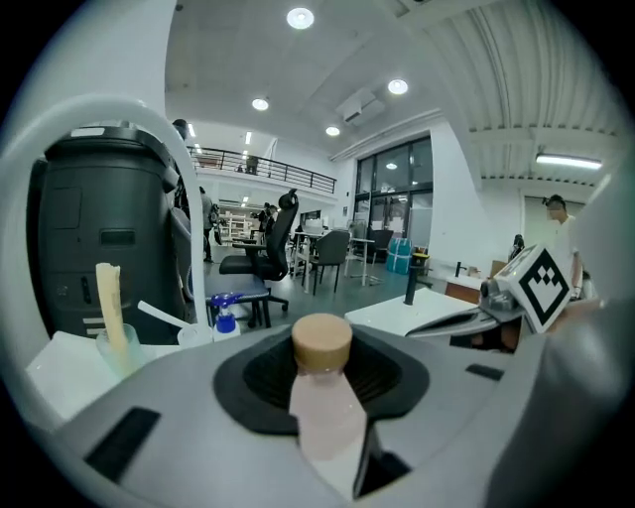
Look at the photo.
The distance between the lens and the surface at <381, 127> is 12.7 ft.
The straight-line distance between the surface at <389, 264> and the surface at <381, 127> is 14.7 ft.
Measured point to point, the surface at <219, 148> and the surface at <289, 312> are 19.2 ft apart.
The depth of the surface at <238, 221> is 15.0 ft.
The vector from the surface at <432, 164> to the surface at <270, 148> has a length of 18.2 ft.
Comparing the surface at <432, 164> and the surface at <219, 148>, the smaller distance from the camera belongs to the surface at <432, 164>.
